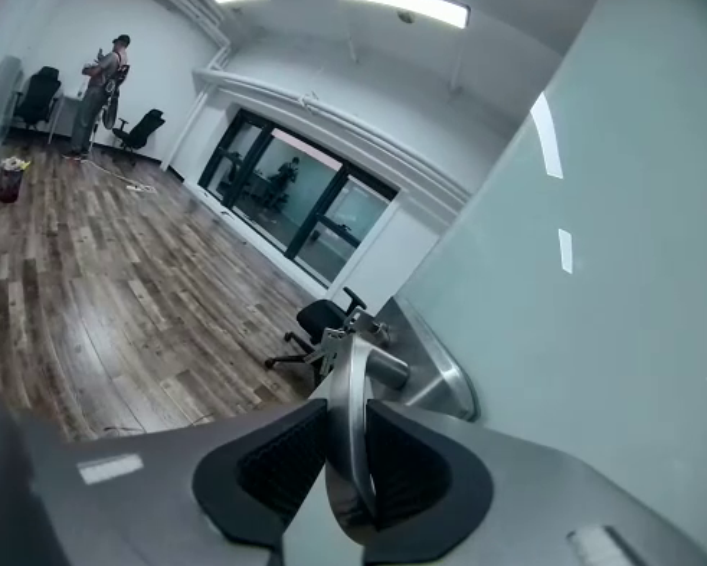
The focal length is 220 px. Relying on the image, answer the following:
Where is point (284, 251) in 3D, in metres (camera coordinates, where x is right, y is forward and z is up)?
(-1.020, 3.128, 0.476)

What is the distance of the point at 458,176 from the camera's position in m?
2.195

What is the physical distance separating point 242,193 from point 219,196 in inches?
18.74

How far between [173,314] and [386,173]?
103.29 inches

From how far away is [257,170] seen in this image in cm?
317.7

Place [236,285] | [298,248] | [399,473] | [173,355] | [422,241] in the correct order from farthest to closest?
[298,248], [422,241], [236,285], [173,355], [399,473]

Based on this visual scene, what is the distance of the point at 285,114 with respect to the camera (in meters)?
2.640

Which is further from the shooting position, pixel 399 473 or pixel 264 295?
pixel 264 295

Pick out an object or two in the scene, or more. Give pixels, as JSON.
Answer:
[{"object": "door pane", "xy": [611, 298]}, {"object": "person", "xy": [115, 59]}, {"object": "lever", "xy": [347, 399]}]

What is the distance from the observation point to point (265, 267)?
2.678 m

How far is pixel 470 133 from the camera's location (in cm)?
213.9

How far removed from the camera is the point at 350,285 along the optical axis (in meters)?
2.717

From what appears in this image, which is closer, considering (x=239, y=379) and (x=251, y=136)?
(x=239, y=379)

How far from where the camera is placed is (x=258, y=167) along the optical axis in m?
3.169

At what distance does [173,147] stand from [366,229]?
377.1cm

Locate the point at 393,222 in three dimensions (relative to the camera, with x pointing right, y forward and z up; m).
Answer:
(0.489, 2.591, 0.740)

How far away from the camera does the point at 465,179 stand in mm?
2183

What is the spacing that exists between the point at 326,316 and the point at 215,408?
0.842 metres
